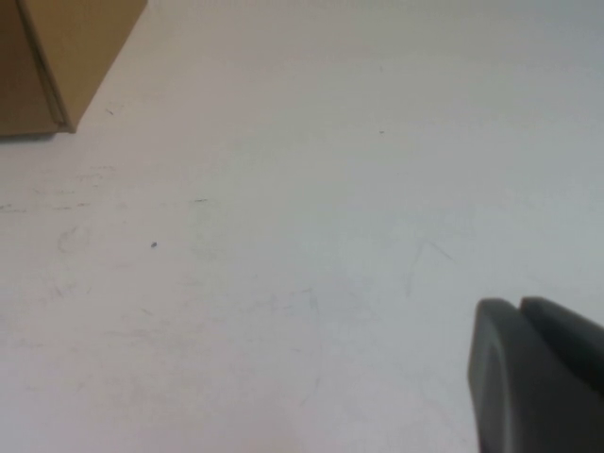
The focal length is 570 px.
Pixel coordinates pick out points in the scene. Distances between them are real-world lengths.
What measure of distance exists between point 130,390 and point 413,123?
0.901 ft

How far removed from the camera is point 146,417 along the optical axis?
0.252m

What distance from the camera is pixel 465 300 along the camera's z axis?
0.289 metres

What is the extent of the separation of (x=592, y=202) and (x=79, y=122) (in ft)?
1.228

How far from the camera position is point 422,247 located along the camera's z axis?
32.1cm

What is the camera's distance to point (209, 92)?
48.4 cm

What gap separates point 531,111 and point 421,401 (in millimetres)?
266

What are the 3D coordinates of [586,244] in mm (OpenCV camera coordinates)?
(159, 7, 313)

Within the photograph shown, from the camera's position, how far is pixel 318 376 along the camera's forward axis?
0.262 metres

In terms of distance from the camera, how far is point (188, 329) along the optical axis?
0.947 ft

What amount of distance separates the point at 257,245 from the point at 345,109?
0.540 feet

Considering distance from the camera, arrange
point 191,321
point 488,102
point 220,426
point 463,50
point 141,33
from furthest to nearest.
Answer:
1. point 141,33
2. point 463,50
3. point 488,102
4. point 191,321
5. point 220,426

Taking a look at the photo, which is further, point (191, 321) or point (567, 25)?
point (567, 25)

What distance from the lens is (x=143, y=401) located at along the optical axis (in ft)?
0.850

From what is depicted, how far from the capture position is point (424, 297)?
292 millimetres

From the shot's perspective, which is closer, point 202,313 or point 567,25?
point 202,313

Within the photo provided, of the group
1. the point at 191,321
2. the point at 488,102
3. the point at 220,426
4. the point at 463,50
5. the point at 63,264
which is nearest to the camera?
the point at 220,426

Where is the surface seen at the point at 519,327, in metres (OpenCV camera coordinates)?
(0.037, 0.016, 0.095)

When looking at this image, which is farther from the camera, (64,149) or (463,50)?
(463,50)

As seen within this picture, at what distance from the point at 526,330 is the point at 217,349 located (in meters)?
0.203

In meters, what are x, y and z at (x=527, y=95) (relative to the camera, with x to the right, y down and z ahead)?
(0.178, -0.105, 0.439)

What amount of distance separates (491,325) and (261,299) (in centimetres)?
20.4

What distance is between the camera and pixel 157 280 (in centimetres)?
31.7
